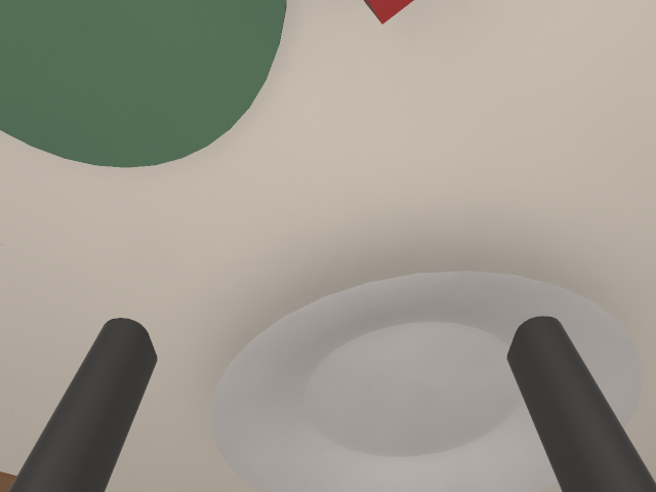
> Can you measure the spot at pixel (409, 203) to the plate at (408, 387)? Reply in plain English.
Straight line: 3.8 inches.
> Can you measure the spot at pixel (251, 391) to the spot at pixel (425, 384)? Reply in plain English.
Straight line: 3.1 inches.
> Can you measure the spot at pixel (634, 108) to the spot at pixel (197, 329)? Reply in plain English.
Straight line: 6.8 inches.
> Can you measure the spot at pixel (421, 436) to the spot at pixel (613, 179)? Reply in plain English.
Straight line: 6.0 inches.
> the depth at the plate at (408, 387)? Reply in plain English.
Approximately 7.8 inches.
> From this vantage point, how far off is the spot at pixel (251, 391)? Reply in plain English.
Estimated at 7.0 inches.
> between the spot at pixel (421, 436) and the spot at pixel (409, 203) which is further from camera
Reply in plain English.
The spot at pixel (421, 436), I'd say.
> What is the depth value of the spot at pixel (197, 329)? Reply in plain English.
Estimated at 7.0 inches.
